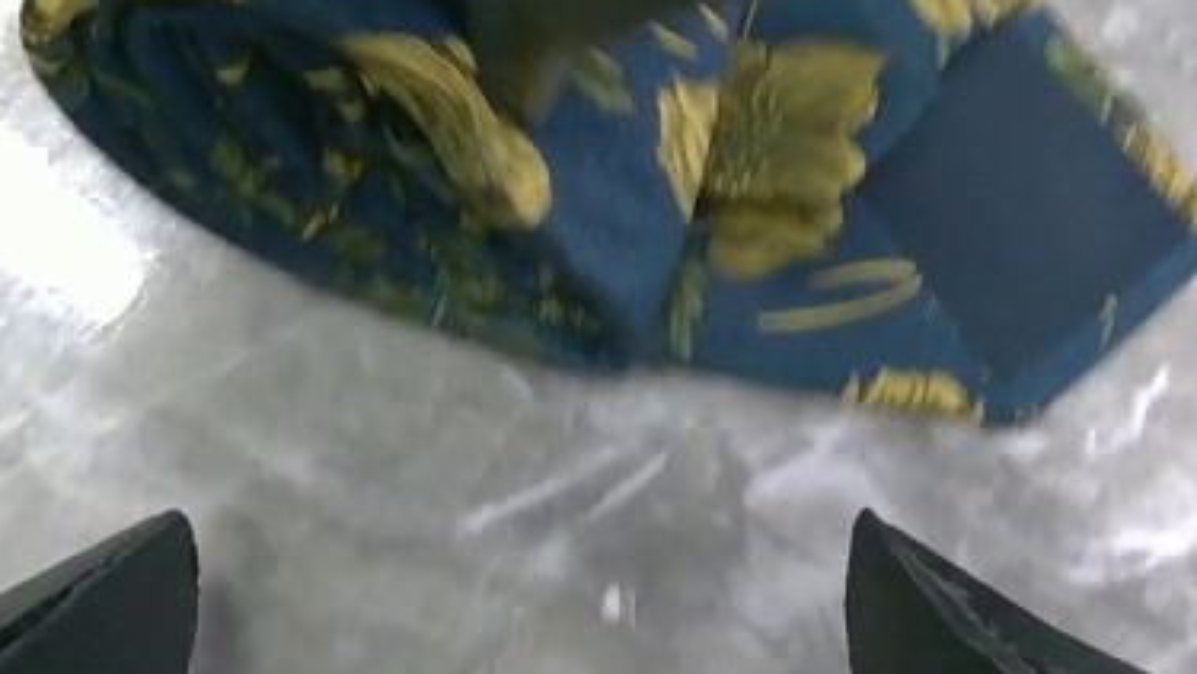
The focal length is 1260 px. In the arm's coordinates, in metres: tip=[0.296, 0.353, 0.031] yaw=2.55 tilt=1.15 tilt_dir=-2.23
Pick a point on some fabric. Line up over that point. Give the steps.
Fabric: at (876, 193)
Going straight down, the gripper lands at: (499, 571)
Gap right in the image: about 0.053 m
Gap up in the image: about 0.055 m
Image right, in the arm's axes = (cos(yaw), sin(yaw)) = (cos(2.55), sin(2.55)) = (-0.830, 0.558)
Image up, in the arm's axes = (-sin(yaw), cos(yaw)) = (-0.558, -0.830)
Move = gap right * image right + gap up * image up = 0.053 * (-0.830, 0.558) + 0.055 * (-0.558, -0.830) = (-0.075, -0.016) m
Goal = tip + move = (0.296, 0.353) + (-0.075, -0.016) = (0.221, 0.337) m
Distance to move = sqrt((-0.075)^2 + (-0.016)^2) = 0.077 m
Lined up to begin with (within 0.02 m)? 0.077 >= 0.02, so no
